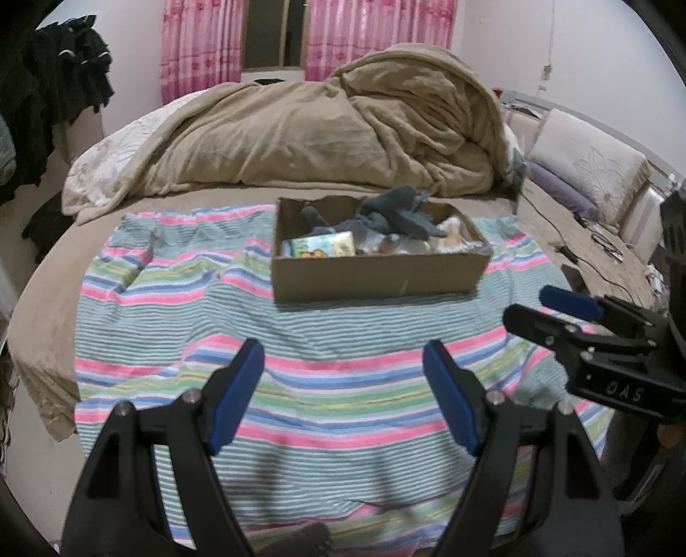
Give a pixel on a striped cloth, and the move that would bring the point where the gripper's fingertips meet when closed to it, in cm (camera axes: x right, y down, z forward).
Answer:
(300, 364), offset (-4.0, 5.2, 11.7)

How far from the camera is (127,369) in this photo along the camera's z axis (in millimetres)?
204

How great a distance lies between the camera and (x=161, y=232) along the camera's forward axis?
0.338 metres

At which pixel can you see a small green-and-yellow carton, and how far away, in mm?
(324, 245), 269 mm

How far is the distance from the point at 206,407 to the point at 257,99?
0.760m

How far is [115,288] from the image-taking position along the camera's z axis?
9.69 inches

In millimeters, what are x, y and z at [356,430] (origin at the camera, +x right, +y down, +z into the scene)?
(14, 143, 216)

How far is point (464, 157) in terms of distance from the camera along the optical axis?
1.961 ft

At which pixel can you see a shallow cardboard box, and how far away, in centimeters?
(377, 274), 26.8 centimeters

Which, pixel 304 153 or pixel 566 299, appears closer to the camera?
pixel 566 299

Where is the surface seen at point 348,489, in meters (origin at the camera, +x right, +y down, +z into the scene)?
(0.006, 0.186, 0.174)

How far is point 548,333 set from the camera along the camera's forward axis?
109 millimetres

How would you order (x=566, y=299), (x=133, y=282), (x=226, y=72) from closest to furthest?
1. (x=566, y=299)
2. (x=133, y=282)
3. (x=226, y=72)

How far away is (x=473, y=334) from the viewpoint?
282 mm

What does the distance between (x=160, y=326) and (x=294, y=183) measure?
0.414 meters

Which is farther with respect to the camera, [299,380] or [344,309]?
[344,309]

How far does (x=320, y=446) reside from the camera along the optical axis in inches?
7.58

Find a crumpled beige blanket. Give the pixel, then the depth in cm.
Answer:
(335, 129), 51.0 cm

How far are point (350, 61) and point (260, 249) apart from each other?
281.4 centimetres

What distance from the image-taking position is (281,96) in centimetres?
61.0

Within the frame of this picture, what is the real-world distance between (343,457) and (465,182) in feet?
2.224
